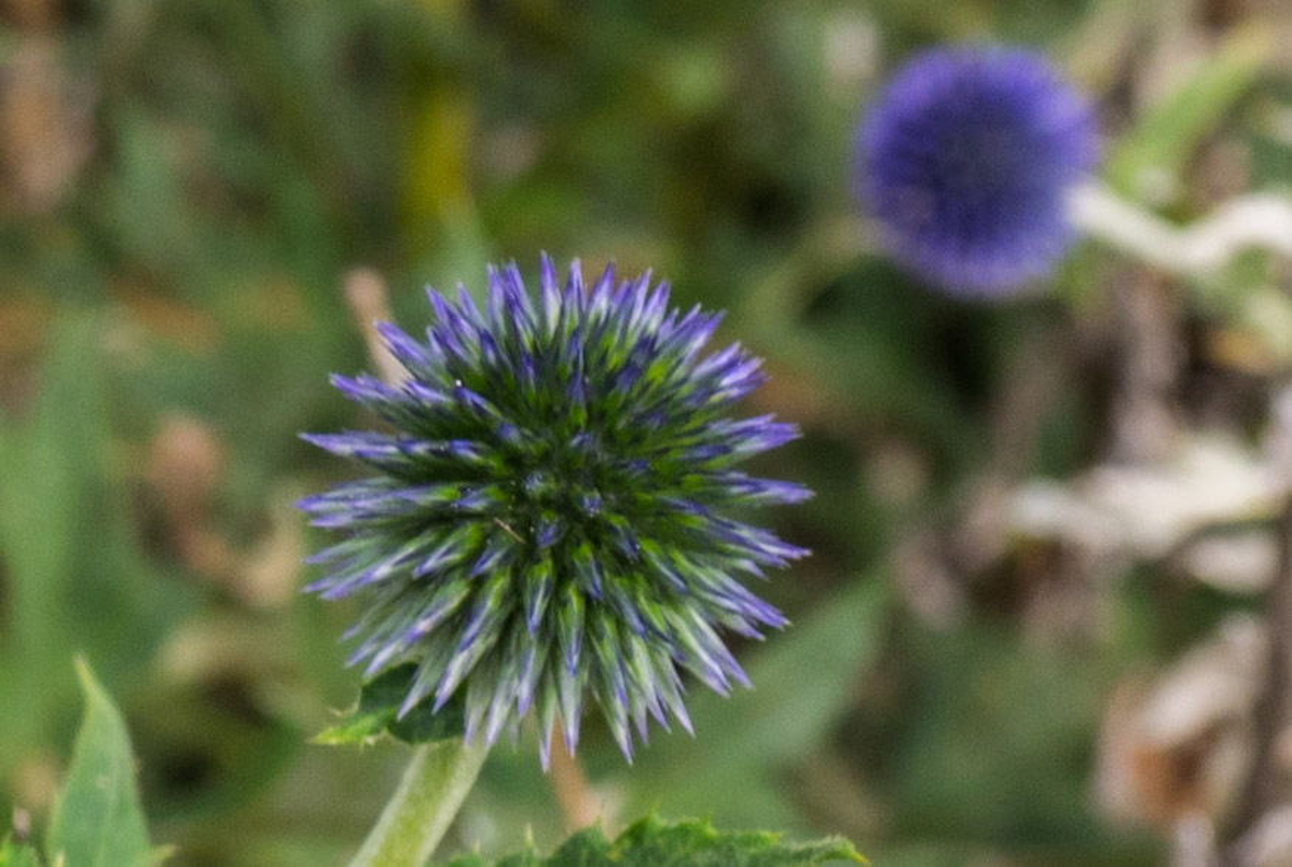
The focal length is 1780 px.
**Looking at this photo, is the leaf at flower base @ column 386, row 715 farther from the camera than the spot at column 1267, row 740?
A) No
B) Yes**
A)

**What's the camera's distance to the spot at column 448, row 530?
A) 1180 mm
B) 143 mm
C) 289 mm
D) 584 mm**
B)

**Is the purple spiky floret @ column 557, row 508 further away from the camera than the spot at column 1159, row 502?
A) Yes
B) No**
B)

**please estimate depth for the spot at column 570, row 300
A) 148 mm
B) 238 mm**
A)

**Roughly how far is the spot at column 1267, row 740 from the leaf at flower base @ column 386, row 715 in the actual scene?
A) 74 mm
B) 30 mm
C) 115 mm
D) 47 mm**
C)

